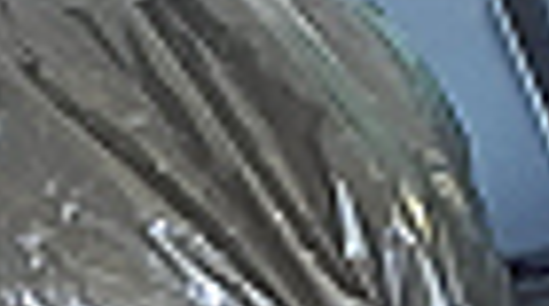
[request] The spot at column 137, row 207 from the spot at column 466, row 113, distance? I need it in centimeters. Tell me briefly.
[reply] 43.4 cm
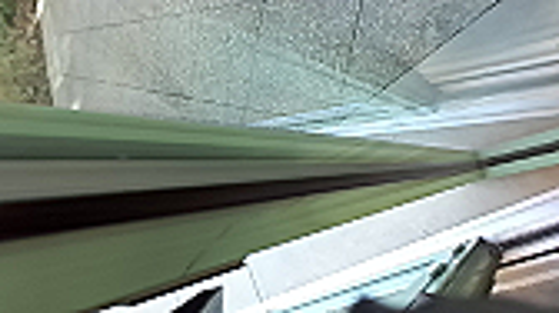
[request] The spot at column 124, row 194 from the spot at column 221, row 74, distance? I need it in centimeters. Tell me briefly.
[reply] 127.6 cm
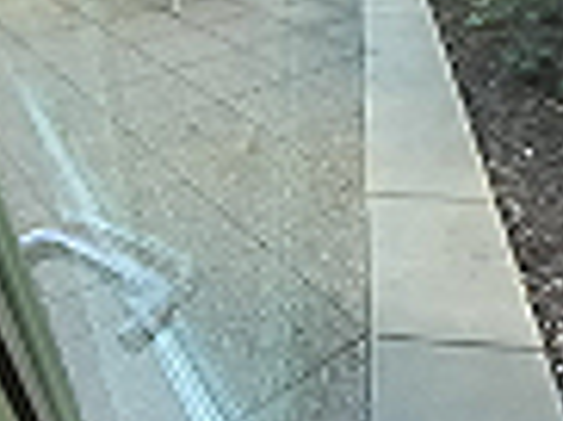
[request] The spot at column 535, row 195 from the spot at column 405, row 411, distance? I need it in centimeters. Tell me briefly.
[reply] 104.4 cm
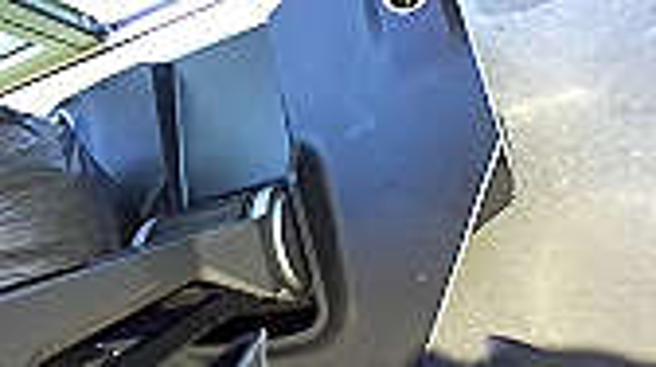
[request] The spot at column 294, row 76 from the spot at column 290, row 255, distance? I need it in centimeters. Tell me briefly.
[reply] 23.0 cm
